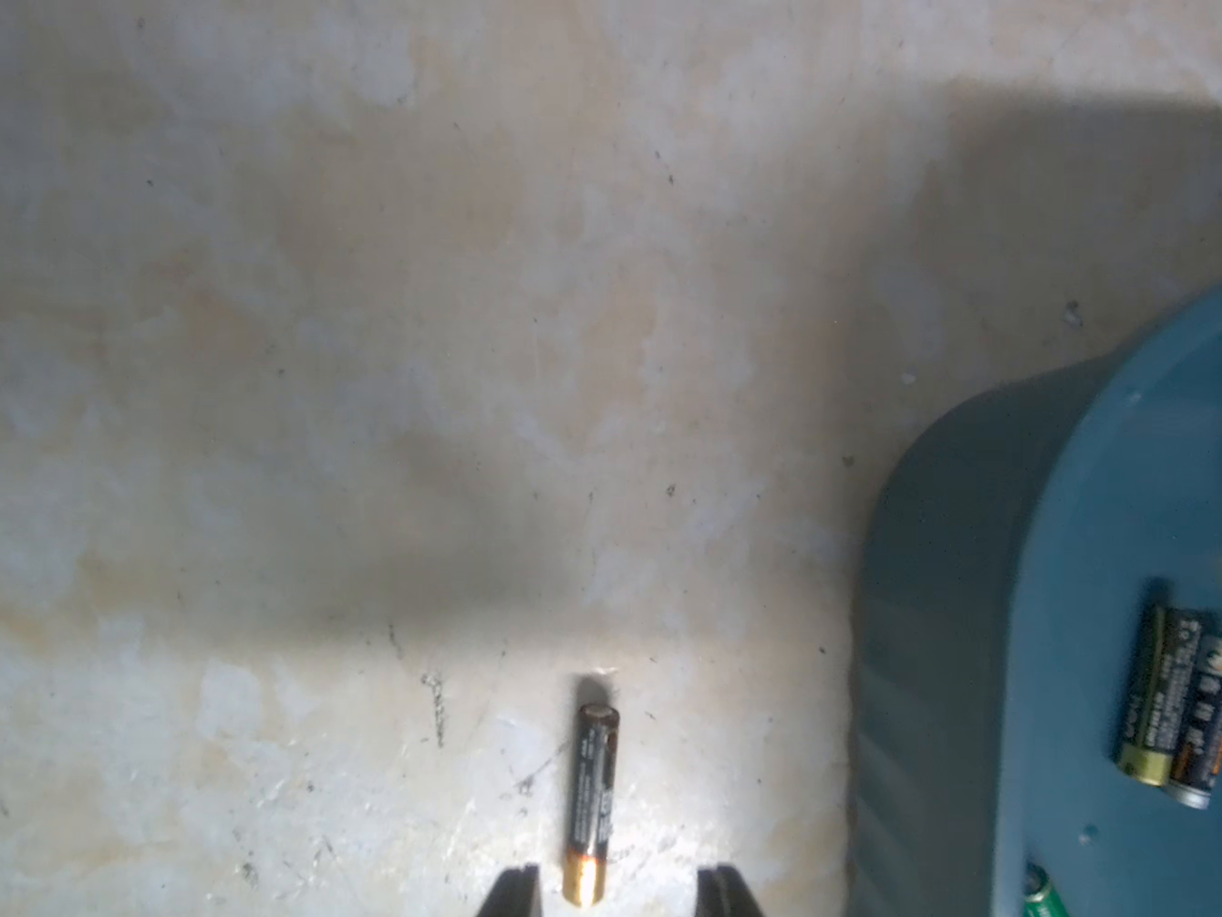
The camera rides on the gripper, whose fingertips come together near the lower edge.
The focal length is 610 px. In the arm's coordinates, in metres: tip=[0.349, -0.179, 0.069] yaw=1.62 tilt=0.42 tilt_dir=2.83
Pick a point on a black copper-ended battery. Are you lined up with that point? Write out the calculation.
Black copper-ended battery: pixel (593, 797)
Going straight down, the gripper lands at: (604, 772)
Gap right in the picture ≈ -0.003 m
Gap up in the picture ≈ -0.005 m
Picture right, in the arm's axes = (cos(yaw), sin(yaw)) = (cos(1.62), sin(1.62)) = (-0.049, 0.999)
Picture up, in the arm's axes = (-sin(yaw), cos(yaw)) = (-0.999, -0.049)
Move = gap right * picture right + gap up * picture up = -0.003 * (-0.049, 0.999) + (-0.005) * (-0.999, -0.049) = (0.005, -0.003) m
New position = tip + move = (0.349, -0.179) + (0.005, -0.003) = (0.354, -0.182) m
Distance to move = sqrt(0.005^2 + (-0.003)^2) = 0.006 m
Lined up (within 0.02 m)? 0.006 < 0.02, so yes
